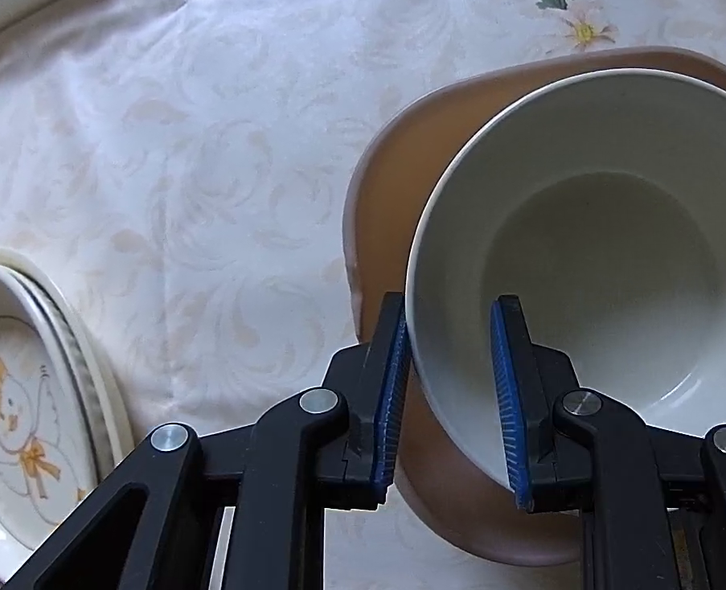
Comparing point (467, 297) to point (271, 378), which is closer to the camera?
point (467, 297)

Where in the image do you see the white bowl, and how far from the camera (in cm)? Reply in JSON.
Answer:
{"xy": [614, 254], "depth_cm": 13.6}

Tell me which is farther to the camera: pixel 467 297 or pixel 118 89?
pixel 118 89

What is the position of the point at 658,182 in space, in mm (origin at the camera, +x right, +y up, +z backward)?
(87, 31, -124)

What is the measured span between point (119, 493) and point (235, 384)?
0.463 feet

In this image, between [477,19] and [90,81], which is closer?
[477,19]

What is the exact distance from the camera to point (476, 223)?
12.9 centimetres

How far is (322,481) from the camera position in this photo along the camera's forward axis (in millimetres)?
75

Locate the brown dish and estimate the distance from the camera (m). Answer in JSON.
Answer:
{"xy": [390, 190], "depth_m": 0.139}

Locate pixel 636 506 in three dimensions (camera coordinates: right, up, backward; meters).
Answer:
(0.035, -0.031, -0.056)

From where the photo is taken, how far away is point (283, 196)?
21.3 cm

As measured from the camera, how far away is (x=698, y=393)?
122 millimetres

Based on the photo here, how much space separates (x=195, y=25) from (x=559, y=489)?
0.276 metres

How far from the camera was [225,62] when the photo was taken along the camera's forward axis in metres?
0.229

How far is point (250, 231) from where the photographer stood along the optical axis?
215 mm

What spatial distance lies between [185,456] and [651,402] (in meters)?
0.132

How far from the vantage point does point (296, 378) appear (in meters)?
0.202

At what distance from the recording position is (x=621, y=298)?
0.453 ft

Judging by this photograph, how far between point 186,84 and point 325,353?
0.156m
